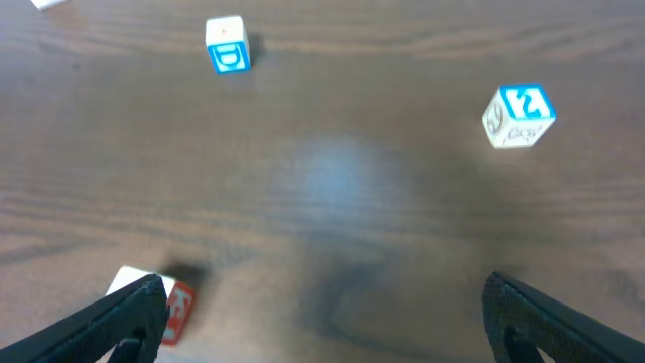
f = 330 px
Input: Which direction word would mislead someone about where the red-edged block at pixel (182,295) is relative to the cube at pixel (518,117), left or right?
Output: right
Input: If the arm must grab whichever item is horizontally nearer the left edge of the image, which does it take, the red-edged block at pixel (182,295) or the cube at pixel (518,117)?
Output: the red-edged block
